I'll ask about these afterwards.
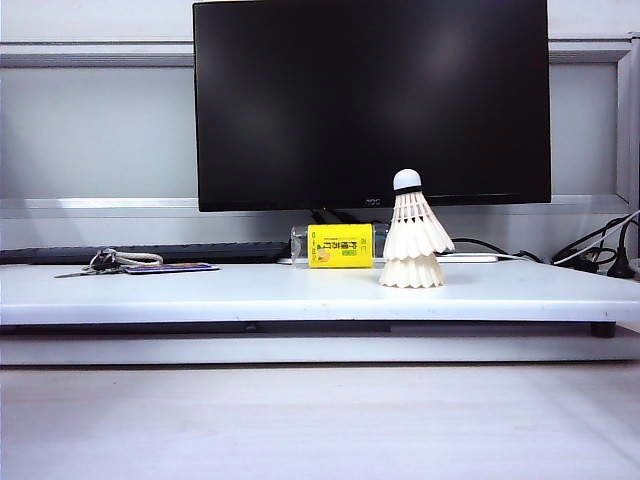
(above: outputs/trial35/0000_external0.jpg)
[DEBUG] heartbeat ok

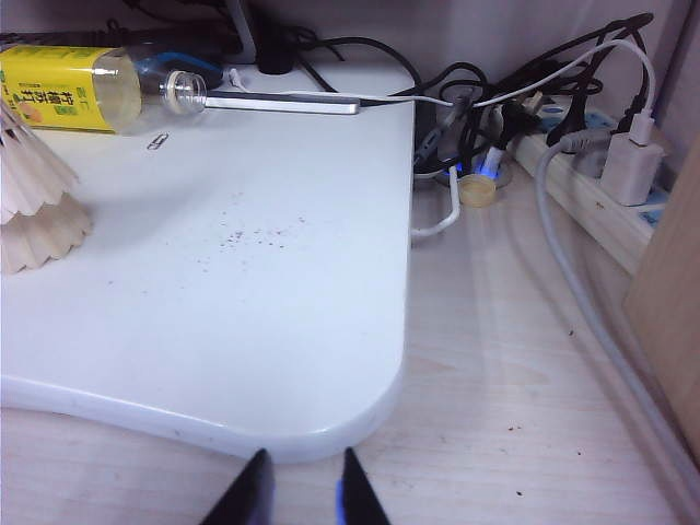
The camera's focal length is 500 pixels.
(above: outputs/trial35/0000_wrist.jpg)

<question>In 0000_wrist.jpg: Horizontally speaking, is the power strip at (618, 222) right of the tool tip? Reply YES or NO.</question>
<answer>YES</answer>
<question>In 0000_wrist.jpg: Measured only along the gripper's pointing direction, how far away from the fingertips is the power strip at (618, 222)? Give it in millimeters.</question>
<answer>252</answer>
